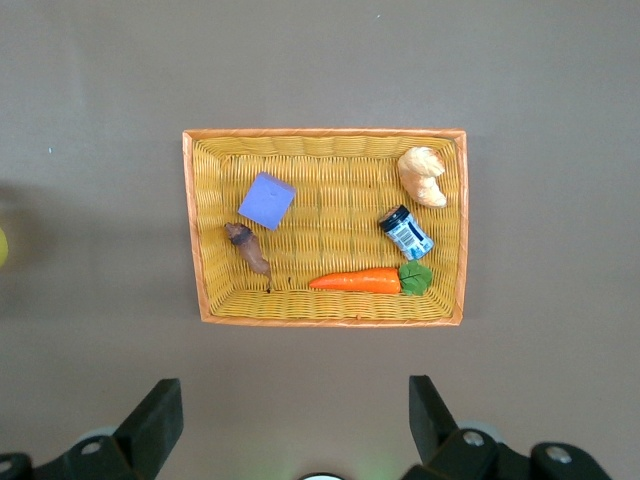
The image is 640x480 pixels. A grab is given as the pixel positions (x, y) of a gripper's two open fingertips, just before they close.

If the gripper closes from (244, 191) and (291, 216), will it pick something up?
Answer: Yes

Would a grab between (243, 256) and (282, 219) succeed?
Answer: No

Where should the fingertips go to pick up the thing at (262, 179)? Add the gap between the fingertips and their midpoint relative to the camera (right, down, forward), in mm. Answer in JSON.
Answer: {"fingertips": [[245, 187], [293, 213]], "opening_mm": 81, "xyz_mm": [-78, -61, 575]}

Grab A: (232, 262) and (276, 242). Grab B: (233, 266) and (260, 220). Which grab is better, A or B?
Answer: A

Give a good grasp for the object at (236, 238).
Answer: [[236, 253], [265, 241]]

